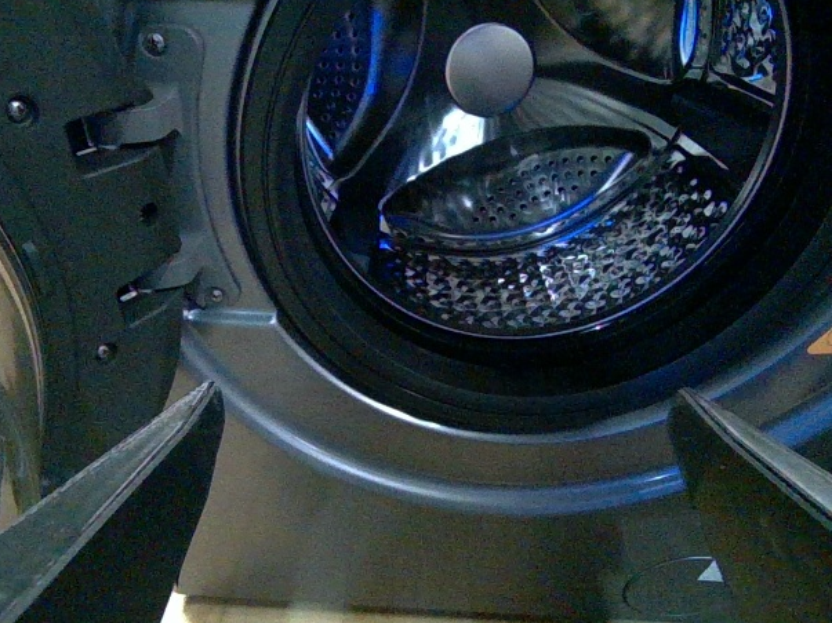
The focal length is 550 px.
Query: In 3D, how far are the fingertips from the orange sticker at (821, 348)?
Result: It's 351 mm.
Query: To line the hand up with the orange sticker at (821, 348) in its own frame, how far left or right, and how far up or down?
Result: It's 258 mm right and 128 mm down in the gripper's frame.
